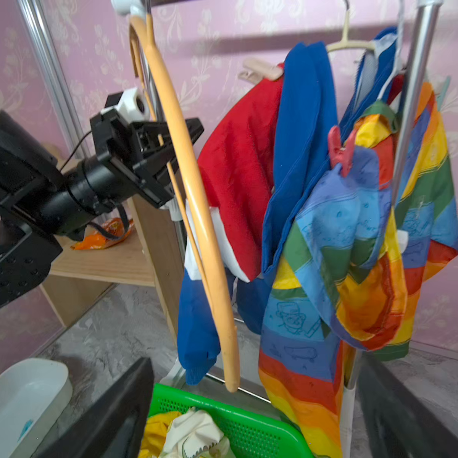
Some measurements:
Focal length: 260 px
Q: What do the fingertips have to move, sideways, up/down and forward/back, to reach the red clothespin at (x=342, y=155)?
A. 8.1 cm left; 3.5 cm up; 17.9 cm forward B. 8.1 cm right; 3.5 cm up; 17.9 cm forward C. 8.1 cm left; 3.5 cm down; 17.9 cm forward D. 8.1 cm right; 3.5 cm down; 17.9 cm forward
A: B
